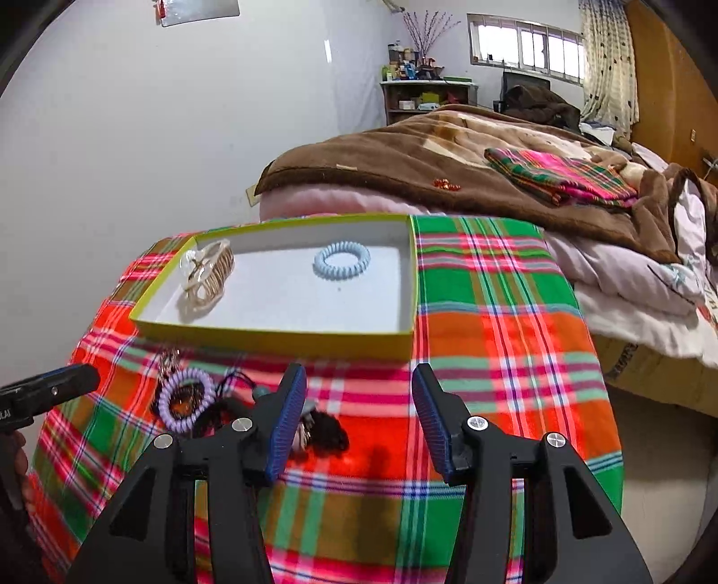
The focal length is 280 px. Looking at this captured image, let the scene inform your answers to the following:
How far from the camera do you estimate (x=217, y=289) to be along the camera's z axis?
9.89 inches

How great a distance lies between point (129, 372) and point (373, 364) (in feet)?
0.797

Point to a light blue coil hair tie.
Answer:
[342,260]

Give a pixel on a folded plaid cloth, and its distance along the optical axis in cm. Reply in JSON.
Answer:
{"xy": [561, 177], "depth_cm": 39.7}

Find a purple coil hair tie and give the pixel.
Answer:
(186, 400)

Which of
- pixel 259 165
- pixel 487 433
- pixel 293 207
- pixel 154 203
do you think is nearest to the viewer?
pixel 487 433

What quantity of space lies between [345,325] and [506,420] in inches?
5.40

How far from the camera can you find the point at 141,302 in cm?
23.2

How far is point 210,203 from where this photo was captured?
97.2 cm

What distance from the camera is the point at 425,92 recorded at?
1720 millimetres

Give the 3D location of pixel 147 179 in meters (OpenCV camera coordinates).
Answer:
(-0.733, -0.429, 0.688)

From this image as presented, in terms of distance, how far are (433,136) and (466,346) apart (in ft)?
2.150

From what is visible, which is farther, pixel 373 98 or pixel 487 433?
pixel 373 98

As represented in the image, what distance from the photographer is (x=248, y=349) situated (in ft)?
0.666

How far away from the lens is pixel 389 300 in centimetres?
22.8

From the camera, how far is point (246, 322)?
0.231m

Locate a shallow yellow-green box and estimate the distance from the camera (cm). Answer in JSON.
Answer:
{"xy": [278, 341], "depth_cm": 18.7}

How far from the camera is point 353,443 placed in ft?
0.493

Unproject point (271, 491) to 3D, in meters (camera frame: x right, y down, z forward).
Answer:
(-0.051, 0.113, 0.131)

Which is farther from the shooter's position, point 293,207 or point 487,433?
point 293,207

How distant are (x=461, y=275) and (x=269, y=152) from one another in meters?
1.247

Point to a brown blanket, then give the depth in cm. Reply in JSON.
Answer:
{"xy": [426, 161], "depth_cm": 52.1}
